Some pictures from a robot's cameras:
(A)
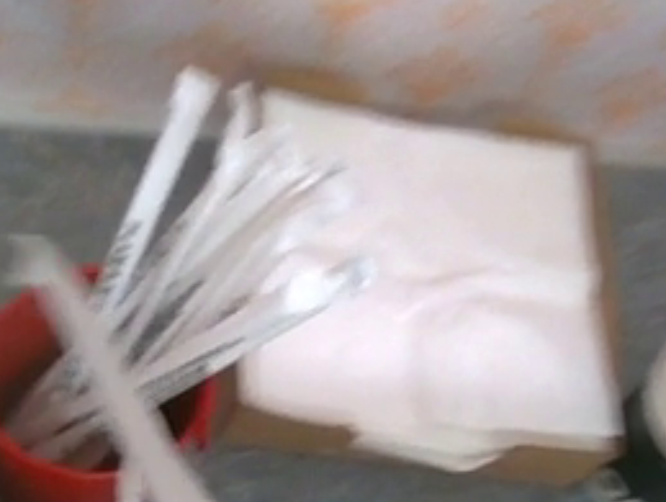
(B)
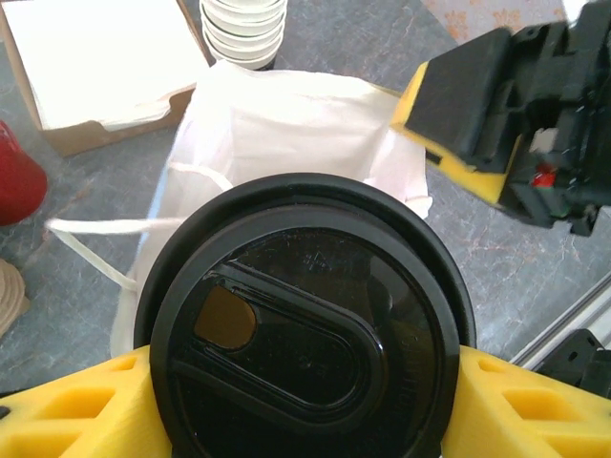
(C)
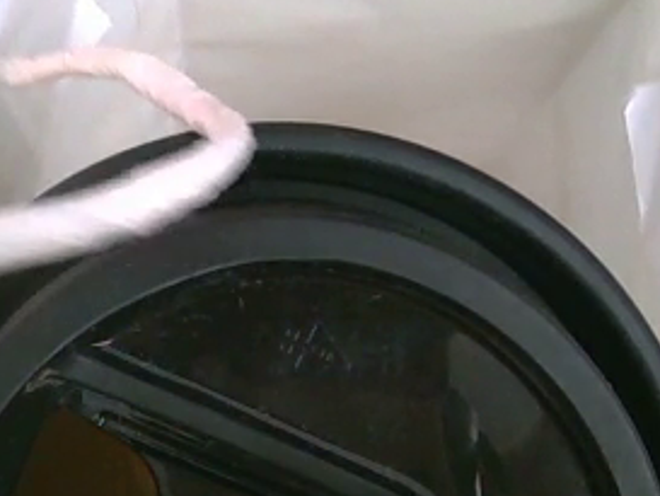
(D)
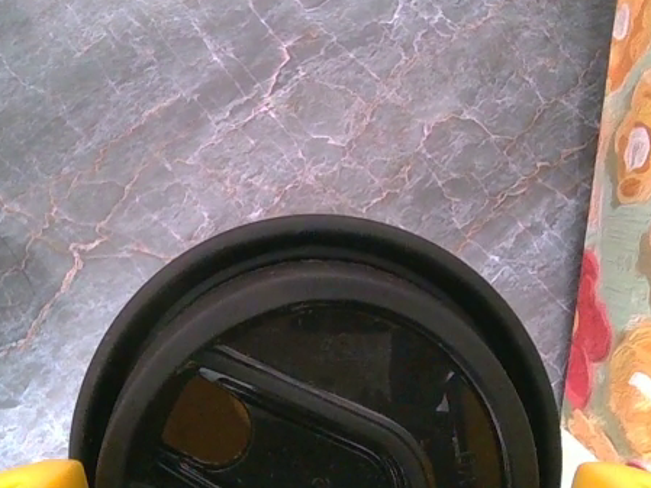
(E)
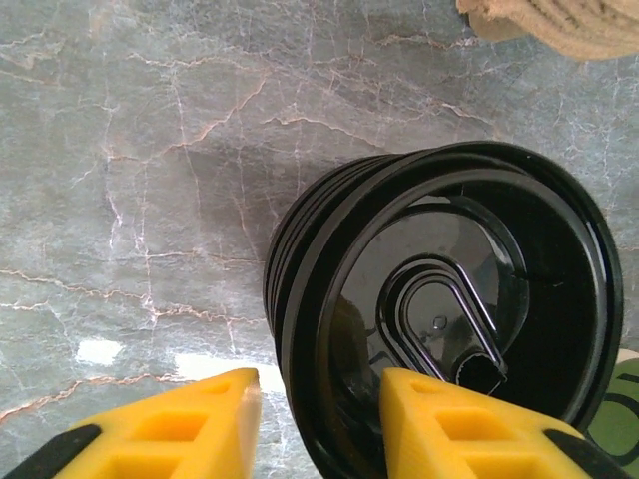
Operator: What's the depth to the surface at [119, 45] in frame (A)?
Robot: about 59.2 centimetres
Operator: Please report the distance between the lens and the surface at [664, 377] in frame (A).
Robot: about 50.0 centimetres
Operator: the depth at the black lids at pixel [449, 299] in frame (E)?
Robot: about 11.4 centimetres
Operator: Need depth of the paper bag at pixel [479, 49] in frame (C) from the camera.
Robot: about 20.1 centimetres
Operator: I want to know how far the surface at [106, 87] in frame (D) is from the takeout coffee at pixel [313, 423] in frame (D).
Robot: about 16.4 centimetres
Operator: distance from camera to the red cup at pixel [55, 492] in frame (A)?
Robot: about 41.0 centimetres
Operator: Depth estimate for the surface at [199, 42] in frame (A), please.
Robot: about 59.8 centimetres
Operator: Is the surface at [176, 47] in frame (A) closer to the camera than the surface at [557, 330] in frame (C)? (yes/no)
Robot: no
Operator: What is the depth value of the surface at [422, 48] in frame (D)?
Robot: about 21.3 centimetres
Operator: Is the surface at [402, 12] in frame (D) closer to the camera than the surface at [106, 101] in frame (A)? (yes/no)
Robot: yes
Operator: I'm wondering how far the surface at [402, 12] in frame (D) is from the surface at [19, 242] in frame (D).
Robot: about 16.4 centimetres
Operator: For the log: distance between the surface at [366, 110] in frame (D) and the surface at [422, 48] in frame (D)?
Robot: about 3.1 centimetres
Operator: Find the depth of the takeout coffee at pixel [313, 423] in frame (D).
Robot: about 9.5 centimetres
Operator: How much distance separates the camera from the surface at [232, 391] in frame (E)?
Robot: about 7.7 centimetres
